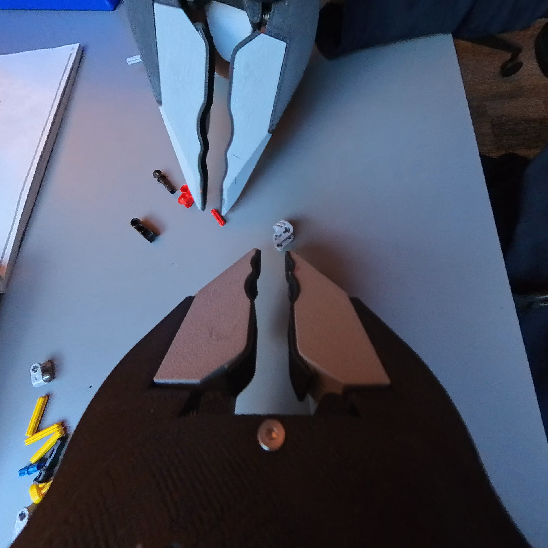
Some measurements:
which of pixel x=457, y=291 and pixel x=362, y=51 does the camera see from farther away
Pixel x=362, y=51.
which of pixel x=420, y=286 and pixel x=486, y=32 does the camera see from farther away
Pixel x=486, y=32.
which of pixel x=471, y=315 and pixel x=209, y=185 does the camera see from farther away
Pixel x=209, y=185.
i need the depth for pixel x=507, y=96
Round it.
95 centimeters.
